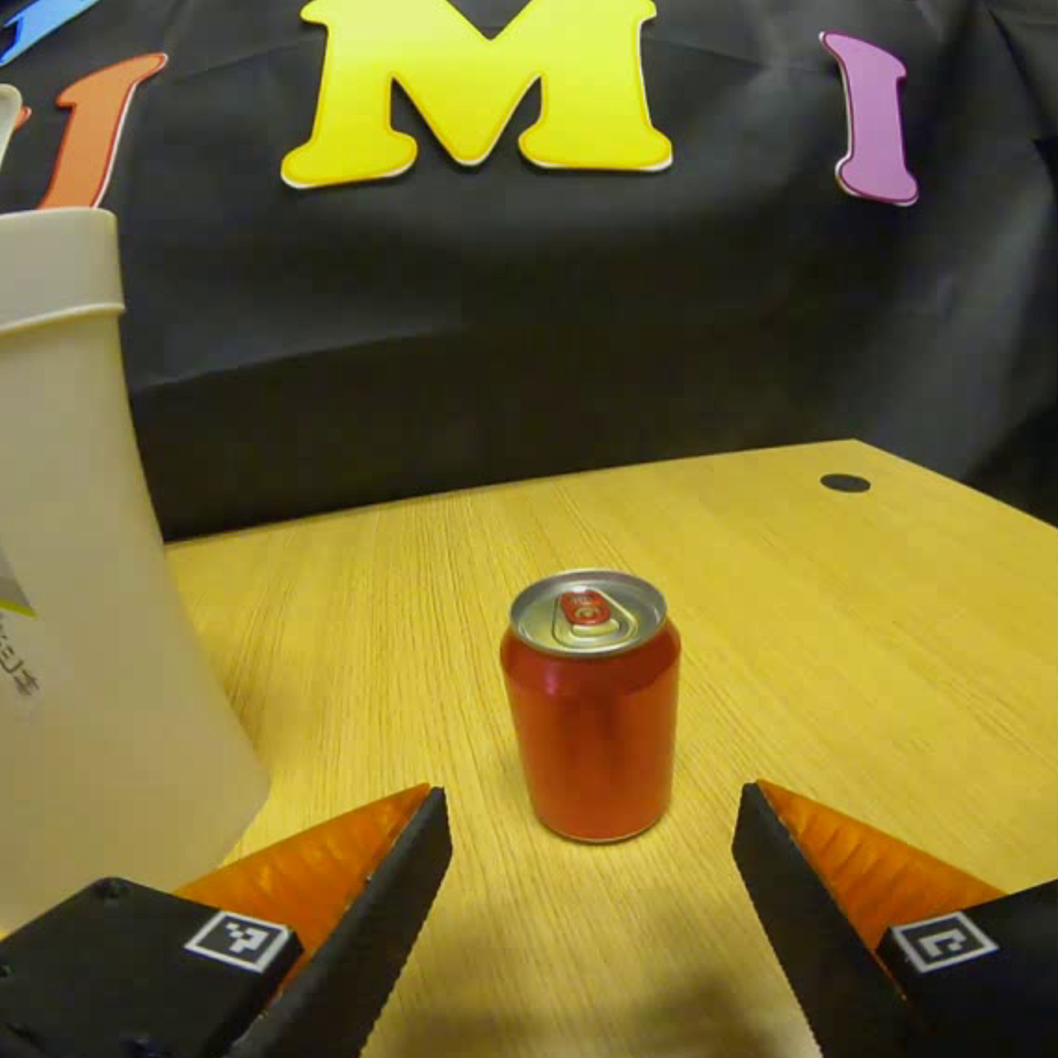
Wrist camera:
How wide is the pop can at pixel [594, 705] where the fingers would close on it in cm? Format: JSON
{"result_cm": 5.3}

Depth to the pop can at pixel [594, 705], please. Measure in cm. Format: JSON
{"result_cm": 17.2}

